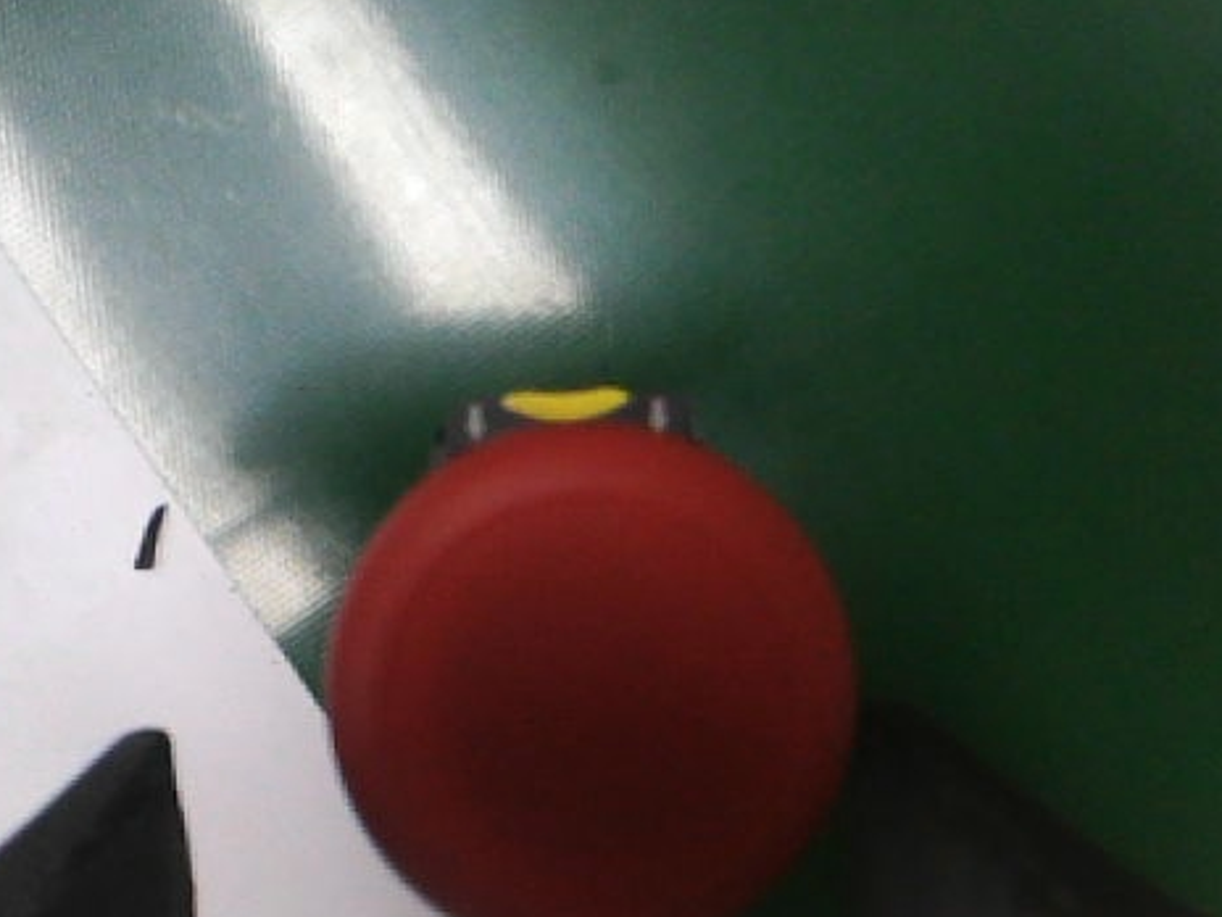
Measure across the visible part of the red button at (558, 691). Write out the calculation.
Actual size ≈ 4.5 cm
Endpoints: (330, 691), (854, 691)
Size in the image = 854 - 330 = 524 px
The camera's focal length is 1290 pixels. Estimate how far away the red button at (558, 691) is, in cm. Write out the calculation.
Distance = focal length × actual size / size in the image = 1290 × 4.5 / 524 = 11.1 cm
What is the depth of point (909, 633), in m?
0.17
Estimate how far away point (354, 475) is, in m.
0.17
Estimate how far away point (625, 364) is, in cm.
16.4
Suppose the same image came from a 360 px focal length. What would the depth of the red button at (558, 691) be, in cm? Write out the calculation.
Distance = focal length × actual size / size in the image = 360 × 4.5 / 524 = 3.1 cm
